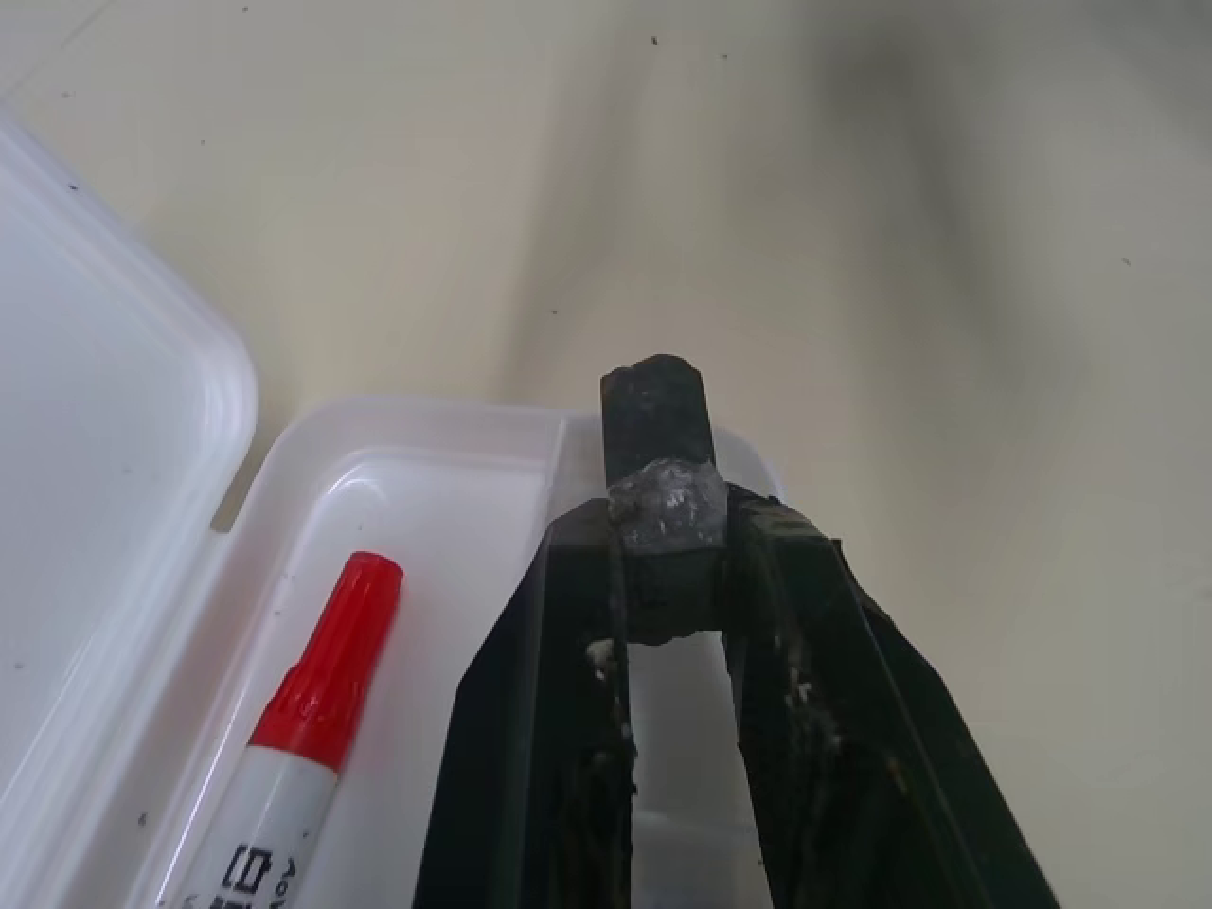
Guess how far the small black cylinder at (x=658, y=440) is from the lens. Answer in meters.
0.098
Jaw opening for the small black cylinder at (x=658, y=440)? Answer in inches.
0.6
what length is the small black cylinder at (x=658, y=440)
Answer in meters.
0.040
